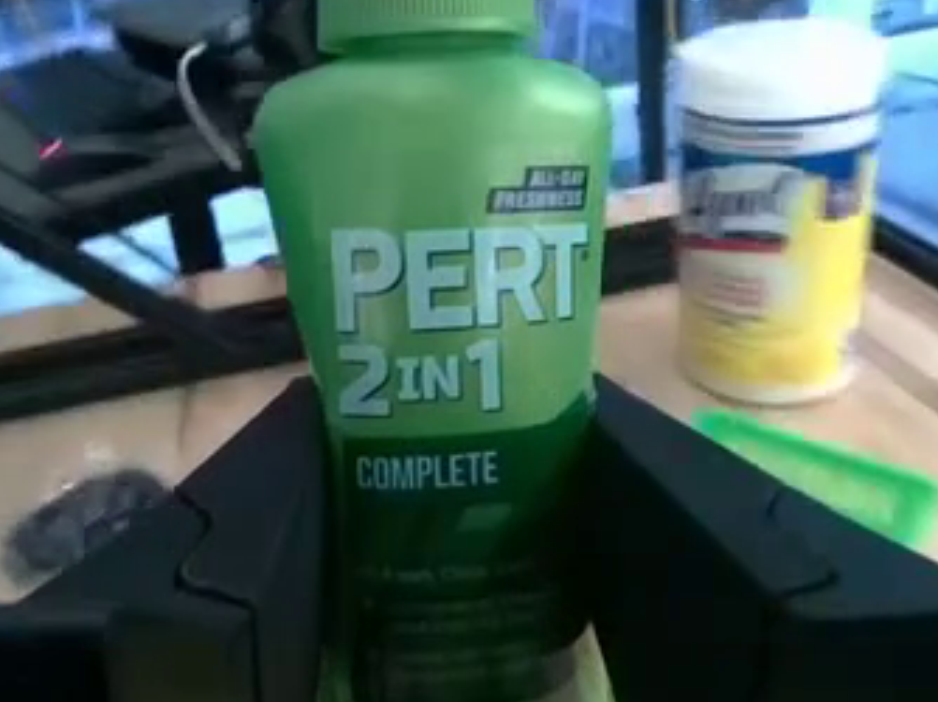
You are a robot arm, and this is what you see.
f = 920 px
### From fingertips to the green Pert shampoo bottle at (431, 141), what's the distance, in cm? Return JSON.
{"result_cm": 4.0}

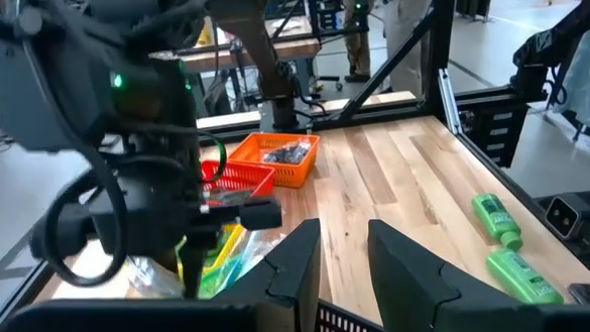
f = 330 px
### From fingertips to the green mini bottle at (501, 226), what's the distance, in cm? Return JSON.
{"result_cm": 42.1}

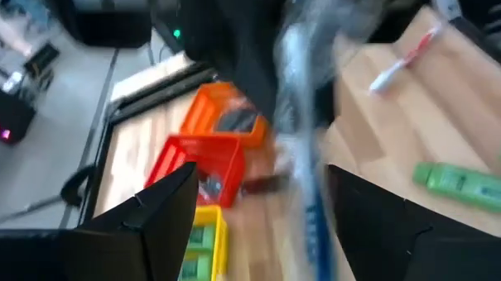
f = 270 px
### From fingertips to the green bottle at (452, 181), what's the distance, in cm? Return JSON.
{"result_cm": 30.1}

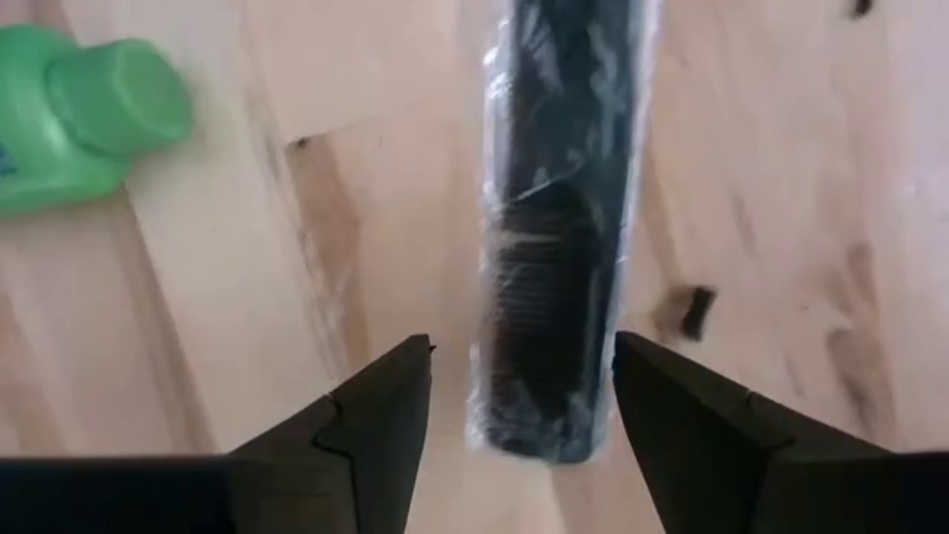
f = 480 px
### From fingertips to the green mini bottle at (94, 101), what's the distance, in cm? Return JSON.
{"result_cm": 10.4}

